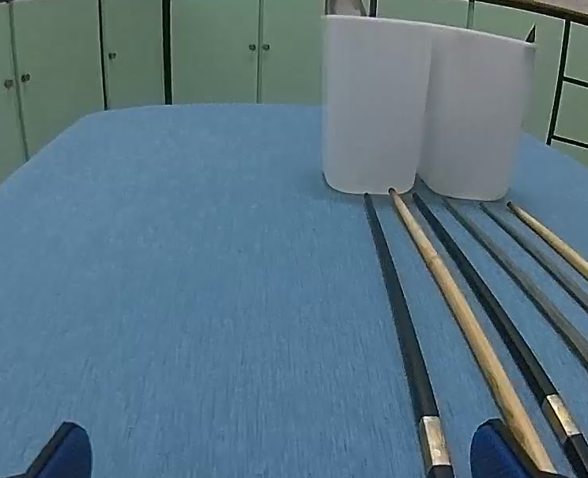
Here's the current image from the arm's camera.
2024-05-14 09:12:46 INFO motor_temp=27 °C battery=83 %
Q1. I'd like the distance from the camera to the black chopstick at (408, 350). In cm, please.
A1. 18.3

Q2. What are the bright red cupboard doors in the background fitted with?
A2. The doors are green, with small knobs.

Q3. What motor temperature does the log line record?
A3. The log line records a motor temperature of 27 °C.

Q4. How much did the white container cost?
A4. The photo can't tell us what the white container cost.

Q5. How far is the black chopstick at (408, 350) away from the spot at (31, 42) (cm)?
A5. 161.9

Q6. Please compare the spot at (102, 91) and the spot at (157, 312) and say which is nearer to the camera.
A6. spot at (157, 312)

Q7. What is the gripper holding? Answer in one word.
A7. Nothing

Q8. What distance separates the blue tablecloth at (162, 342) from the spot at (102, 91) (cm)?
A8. 181.1

